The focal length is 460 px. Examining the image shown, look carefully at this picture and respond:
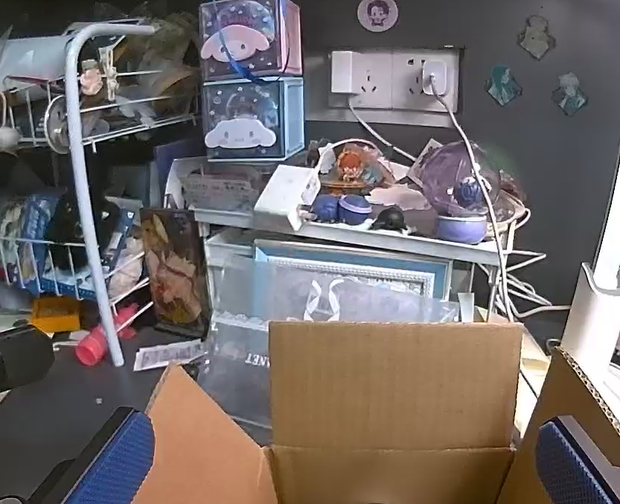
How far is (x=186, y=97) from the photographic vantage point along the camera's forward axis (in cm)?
57.6

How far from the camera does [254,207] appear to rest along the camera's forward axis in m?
0.458

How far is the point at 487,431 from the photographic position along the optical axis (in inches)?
8.39

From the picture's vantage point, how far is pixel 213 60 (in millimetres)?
438

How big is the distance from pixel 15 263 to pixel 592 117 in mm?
737

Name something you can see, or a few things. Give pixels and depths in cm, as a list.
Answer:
- open cardboard box (394, 395): 21.8 cm

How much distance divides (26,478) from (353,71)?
22.23 inches

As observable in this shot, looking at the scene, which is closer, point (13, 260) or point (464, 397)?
point (464, 397)

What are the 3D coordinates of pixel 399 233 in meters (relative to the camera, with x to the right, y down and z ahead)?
(0.081, -0.017, 0.410)

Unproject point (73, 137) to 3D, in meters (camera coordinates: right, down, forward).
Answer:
(-0.227, -0.112, 0.388)

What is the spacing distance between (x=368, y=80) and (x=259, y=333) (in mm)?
343

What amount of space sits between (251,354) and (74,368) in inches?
9.50

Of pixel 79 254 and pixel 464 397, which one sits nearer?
pixel 464 397

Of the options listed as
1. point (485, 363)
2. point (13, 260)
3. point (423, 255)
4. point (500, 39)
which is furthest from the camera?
point (13, 260)

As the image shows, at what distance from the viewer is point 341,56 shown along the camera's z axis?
1.715 ft

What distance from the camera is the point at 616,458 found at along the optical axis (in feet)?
0.405

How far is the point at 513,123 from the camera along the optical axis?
0.487 meters

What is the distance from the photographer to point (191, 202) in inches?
19.30
